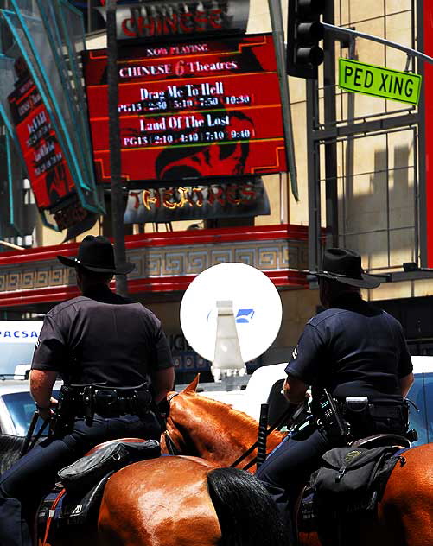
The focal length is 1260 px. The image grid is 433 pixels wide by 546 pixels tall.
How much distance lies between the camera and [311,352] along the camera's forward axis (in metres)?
6.23

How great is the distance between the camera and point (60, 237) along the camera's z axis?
28578 millimetres

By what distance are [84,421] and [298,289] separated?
17.6 metres

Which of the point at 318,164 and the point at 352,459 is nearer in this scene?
the point at 352,459

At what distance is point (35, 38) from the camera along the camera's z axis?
80.6 ft

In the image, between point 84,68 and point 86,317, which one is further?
point 84,68

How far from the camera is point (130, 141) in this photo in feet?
79.5

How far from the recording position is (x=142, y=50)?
24141mm

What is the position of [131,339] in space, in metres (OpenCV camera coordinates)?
(-0.45, 0.35, 6.66)

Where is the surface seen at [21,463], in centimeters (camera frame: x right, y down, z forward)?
(-102, 99, 655)

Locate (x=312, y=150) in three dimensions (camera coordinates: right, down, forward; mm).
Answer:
(1722, -2195, 22562)

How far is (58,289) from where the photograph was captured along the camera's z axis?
81.9ft

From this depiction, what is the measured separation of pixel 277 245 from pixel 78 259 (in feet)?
52.9

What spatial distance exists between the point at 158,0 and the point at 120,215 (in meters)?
4.59

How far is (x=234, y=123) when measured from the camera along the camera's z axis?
76.9 feet

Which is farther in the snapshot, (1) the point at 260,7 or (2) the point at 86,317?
(1) the point at 260,7

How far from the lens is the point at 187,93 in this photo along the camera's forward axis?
2377cm

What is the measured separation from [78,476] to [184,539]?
952mm

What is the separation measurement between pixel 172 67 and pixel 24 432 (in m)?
14.0

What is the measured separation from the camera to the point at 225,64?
23.5m

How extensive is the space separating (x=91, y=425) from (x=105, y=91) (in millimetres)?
18478
